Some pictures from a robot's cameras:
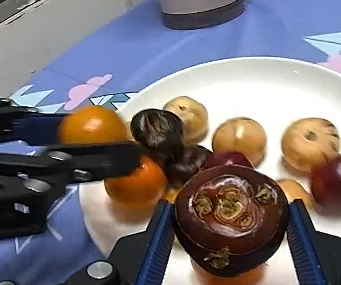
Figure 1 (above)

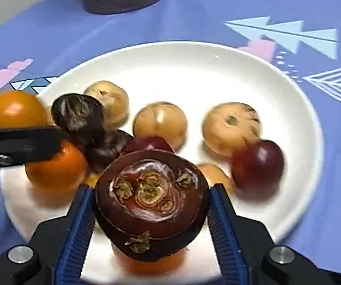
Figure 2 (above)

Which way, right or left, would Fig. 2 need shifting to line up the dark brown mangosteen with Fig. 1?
right
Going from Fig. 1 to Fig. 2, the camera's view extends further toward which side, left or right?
right
